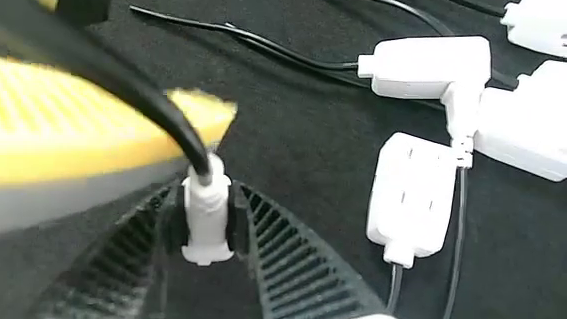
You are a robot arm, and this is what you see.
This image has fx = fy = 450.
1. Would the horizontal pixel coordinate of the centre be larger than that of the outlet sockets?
No.
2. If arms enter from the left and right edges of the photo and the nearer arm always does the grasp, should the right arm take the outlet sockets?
Yes.
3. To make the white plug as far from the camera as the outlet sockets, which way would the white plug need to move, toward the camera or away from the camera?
Away from the camera.
